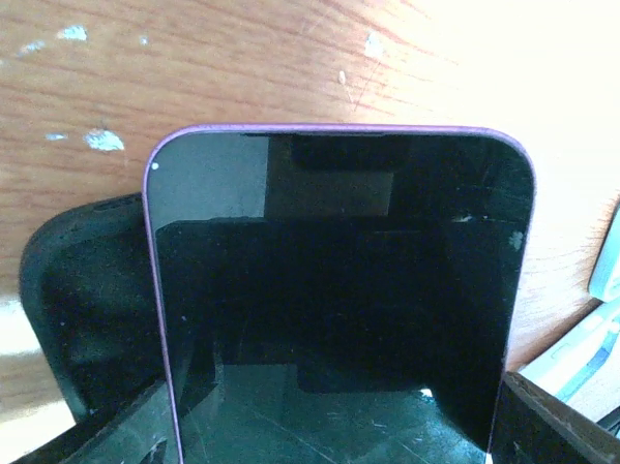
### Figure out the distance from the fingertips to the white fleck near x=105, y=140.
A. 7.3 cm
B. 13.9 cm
A. 7.3 cm

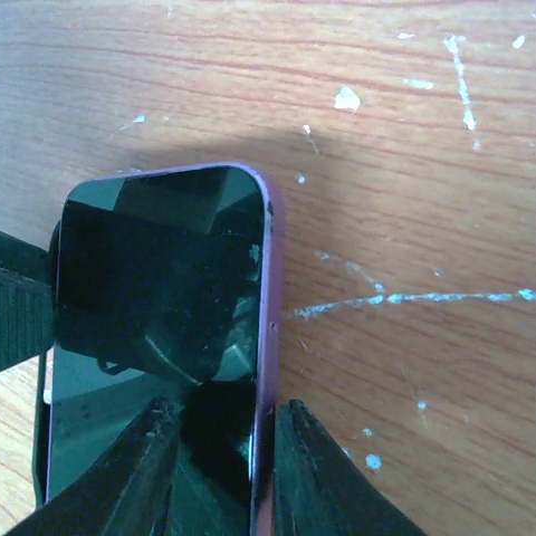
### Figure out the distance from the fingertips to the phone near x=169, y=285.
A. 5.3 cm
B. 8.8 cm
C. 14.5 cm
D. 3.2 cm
D. 3.2 cm

